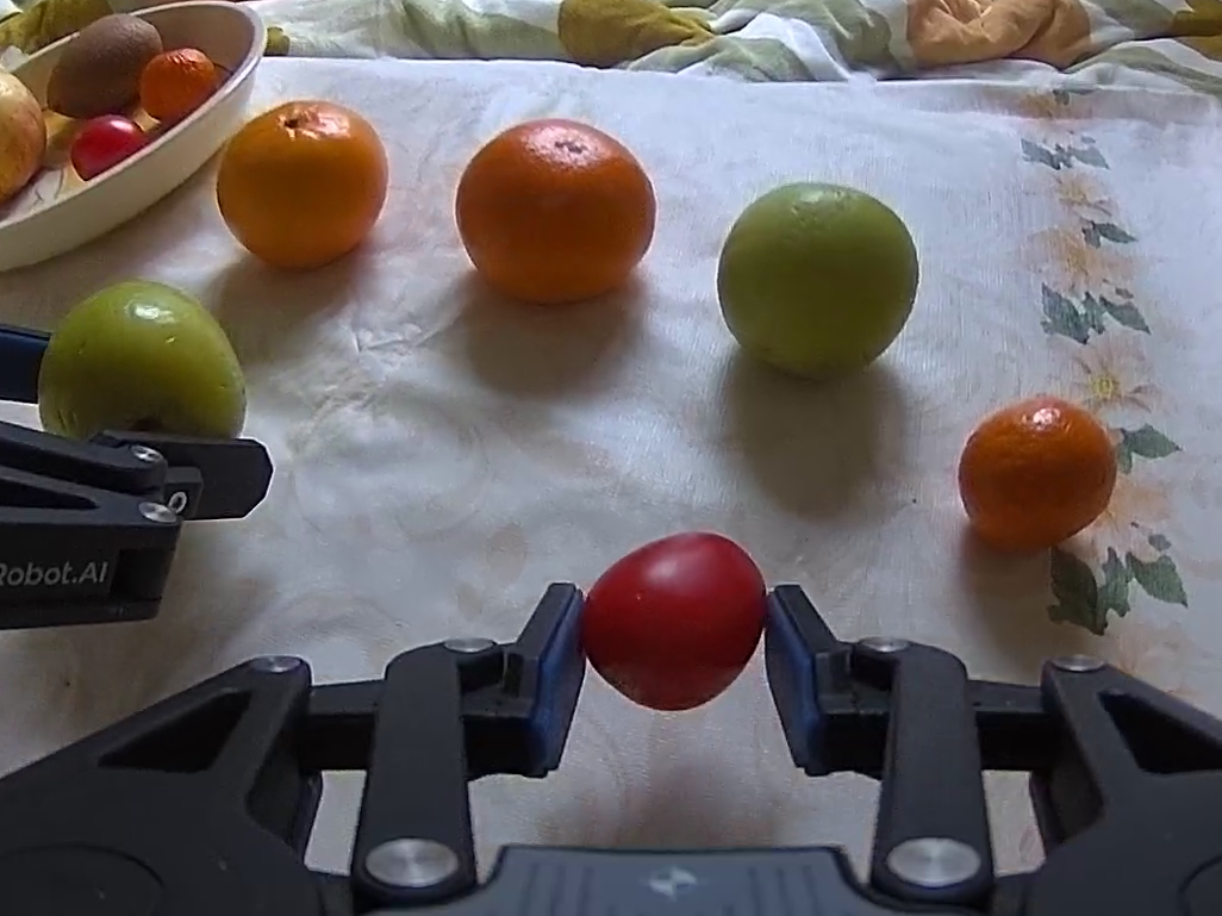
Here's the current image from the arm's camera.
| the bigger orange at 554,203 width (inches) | 2 |
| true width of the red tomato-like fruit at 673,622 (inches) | 1 |
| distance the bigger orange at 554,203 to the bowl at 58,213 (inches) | 7 |
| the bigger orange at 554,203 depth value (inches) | 9 |
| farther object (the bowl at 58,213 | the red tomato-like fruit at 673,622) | bowl |
